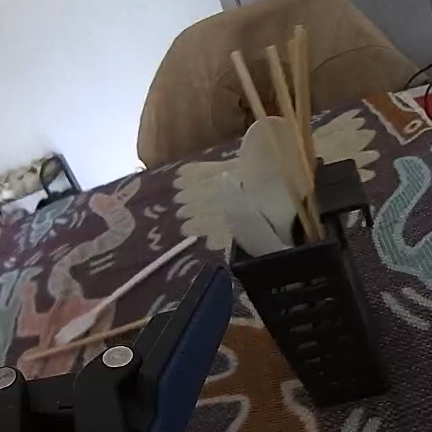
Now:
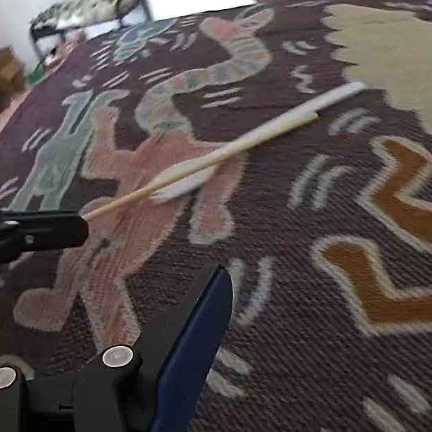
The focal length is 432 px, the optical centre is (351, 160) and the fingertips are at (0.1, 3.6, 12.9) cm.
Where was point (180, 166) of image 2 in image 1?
[76, 320]
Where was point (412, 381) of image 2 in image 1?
out of view
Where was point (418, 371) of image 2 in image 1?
[209, 428]
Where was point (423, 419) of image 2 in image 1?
out of view
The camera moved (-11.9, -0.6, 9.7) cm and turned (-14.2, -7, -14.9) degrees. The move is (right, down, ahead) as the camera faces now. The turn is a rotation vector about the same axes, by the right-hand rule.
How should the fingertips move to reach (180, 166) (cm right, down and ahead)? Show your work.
In image 1: (76, 320)
Lens distortion: too large to triangulate
Depth by eye ≈ 28.0 cm
Right of the camera ≈ -11.8 cm
Down from the camera ≈ 0.4 cm
Offset = (right, down, depth) − fingertips = (-11.8, 0.4, 28.0) − (0.1, 3.6, 12.9) = (-11.9, -3.2, 15.1) cm
Between the fingers? no
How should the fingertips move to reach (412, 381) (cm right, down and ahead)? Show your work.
In image 1: out of view, so can't triangulate
Depth by eye ≈ 16.2 cm
Right of the camera ≈ 2.5 cm
Down from the camera ≈ 9.2 cm
Offset = (right, down, depth) − fingertips = (2.5, 9.2, 16.2) − (0.1, 3.6, 12.9) = (2.4, 5.6, 3.3) cm
Between the fingers? no
